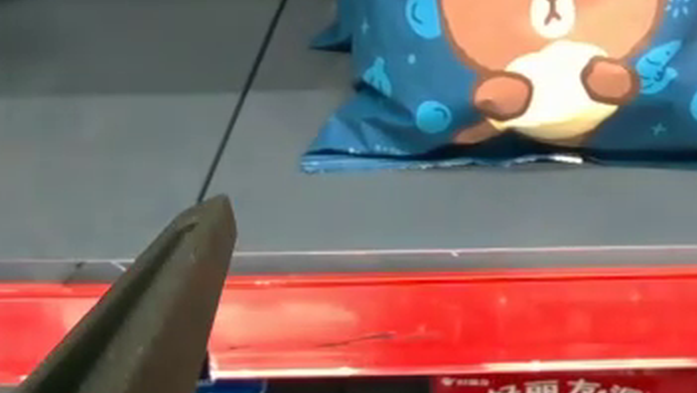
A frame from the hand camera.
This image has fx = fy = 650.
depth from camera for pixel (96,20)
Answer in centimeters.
The camera is 47.4 centimeters from pixel (96,20).
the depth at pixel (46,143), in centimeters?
About 34.4 centimeters from the camera.
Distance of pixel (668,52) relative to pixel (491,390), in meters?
About 0.394 meters, straight-line.
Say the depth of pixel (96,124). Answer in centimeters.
35.7 centimeters or so.
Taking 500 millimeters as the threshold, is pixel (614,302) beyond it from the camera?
no
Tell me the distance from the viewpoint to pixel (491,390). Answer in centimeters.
That's 56.2 centimeters.
